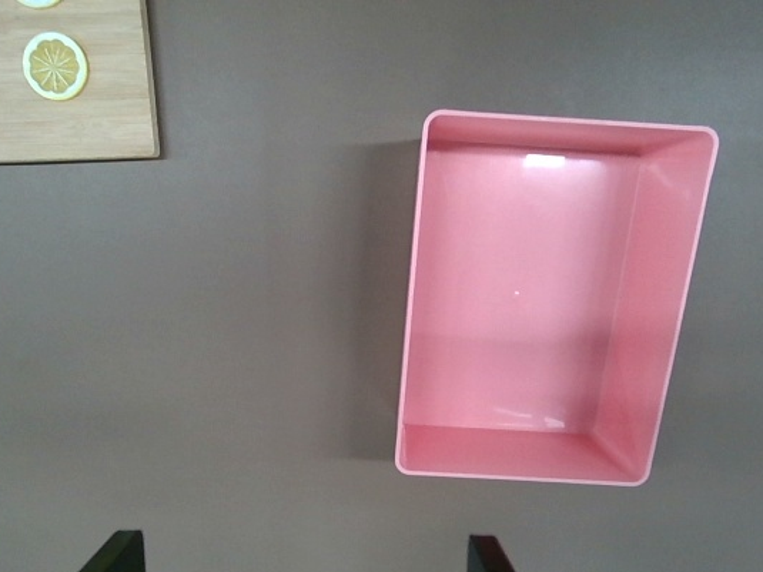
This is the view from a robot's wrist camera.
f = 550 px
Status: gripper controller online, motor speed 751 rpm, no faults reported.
**Question:** how far do I still have to push forward to be even with the bin at <556, 121>
Tell me briefly.
**Answer:** Around 31 cm forward.

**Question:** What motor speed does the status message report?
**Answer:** 751 rpm

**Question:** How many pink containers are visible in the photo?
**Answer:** There is one pink container.

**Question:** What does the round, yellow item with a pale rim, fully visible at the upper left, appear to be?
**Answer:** It appears to be a slice of lemon.

**Question:** Is the bin at <556, 121> leftwards compared to the claw? True or false?
**Answer:** false

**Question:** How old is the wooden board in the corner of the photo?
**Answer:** The age of the wooden board cannot be determined from the photo.

